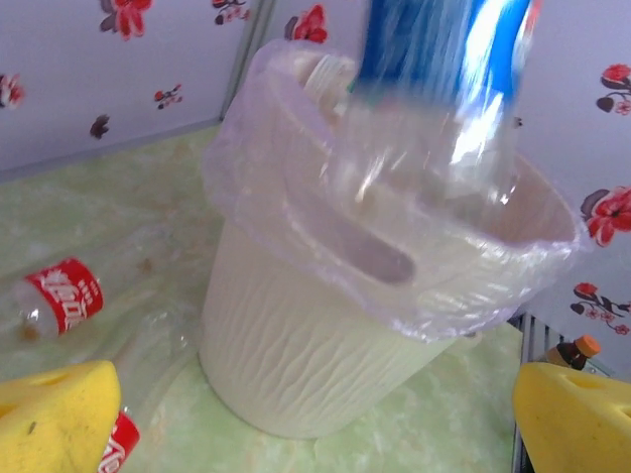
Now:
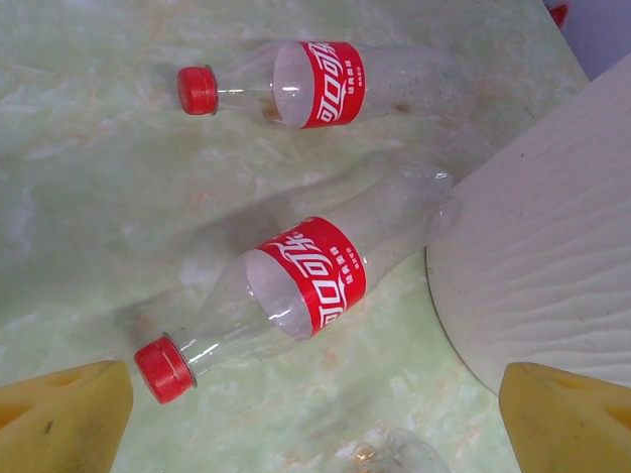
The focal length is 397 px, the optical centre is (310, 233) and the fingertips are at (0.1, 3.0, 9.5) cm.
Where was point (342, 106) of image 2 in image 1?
[85, 313]
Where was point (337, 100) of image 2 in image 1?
[79, 313]
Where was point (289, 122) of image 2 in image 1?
[45, 335]
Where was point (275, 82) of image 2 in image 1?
[20, 312]
